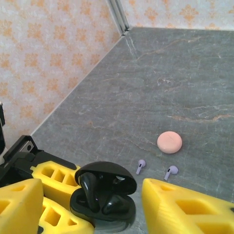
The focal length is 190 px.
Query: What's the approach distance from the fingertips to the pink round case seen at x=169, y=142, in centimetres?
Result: 26.2
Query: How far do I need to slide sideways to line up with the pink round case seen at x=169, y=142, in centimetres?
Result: 16.2 right
